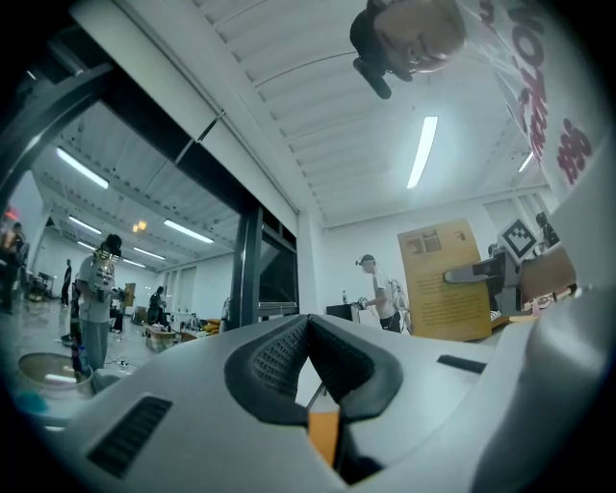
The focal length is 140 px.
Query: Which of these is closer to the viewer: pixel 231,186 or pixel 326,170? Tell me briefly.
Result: Pixel 231,186, I think.
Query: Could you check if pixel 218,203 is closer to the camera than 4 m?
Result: Yes
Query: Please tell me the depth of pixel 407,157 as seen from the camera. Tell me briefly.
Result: Approximately 1.82 m.
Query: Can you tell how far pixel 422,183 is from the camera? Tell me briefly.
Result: About 2.26 m from the camera.
